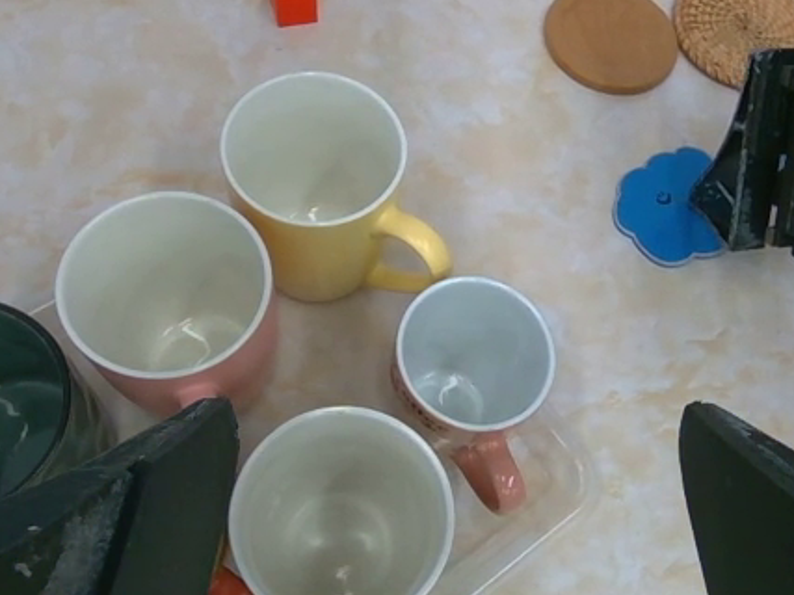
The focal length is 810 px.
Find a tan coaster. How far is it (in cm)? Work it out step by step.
Pixel: (605, 26)
Endpoints: (549, 8), (670, 69)
Apparent span = sqrt((670 - 549)^2 + (69 - 8)^2) = 136 px
Actual span: about 9.0 cm
Distance from the camera = focal length * actual span / apparent span = 810 * 9.0 / 136 = 53.6 cm
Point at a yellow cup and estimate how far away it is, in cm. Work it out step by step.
Pixel: (309, 138)
Endpoints: (284, 77), (362, 286)
Apparent span = sqrt((362 - 284)^2 + (286 - 77)^2) = 223 px
Actual span: about 10.7 cm
Distance from the camera = focal length * actual span / apparent span = 810 * 10.7 / 223 = 38.9 cm
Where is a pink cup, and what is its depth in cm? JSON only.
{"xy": [475, 343], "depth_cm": 38.5}
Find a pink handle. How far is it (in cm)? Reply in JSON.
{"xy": [486, 460], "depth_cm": 34.2}
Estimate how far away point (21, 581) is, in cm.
7.7
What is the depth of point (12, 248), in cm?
42.1
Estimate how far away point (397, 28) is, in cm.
51.4
